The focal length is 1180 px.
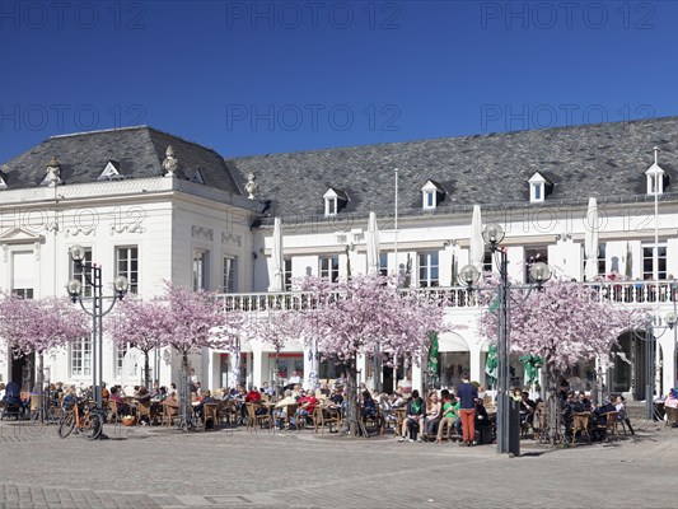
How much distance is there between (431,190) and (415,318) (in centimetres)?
1565

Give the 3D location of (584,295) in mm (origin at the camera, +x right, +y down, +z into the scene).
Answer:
(5529, 931, 26476)

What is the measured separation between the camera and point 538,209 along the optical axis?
4368 centimetres

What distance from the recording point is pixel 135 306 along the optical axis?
121 ft

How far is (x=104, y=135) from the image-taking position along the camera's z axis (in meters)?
49.6

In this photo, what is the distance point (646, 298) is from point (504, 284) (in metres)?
15.7

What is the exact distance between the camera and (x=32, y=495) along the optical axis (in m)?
15.3

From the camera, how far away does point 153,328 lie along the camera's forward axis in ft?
116

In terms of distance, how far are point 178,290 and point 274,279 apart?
8012 mm

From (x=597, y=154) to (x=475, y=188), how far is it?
4892 mm

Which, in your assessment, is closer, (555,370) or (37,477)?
(37,477)

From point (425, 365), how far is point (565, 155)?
1205 cm

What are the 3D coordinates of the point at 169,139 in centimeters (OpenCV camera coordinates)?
(-717, -488, 5001)

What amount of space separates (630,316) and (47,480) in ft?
61.4

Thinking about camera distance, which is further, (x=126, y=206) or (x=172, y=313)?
(x=126, y=206)

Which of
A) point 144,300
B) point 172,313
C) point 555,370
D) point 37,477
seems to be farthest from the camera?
point 144,300

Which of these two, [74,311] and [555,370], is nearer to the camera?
[555,370]

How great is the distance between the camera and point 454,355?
140 feet

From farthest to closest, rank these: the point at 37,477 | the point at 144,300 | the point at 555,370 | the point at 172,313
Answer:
1. the point at 144,300
2. the point at 172,313
3. the point at 555,370
4. the point at 37,477

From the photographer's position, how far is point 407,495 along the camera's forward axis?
15.6m

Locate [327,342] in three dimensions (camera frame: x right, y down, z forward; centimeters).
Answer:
(-28, 216, 2885)

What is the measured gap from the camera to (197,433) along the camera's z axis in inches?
1154

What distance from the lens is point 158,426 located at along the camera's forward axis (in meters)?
31.7
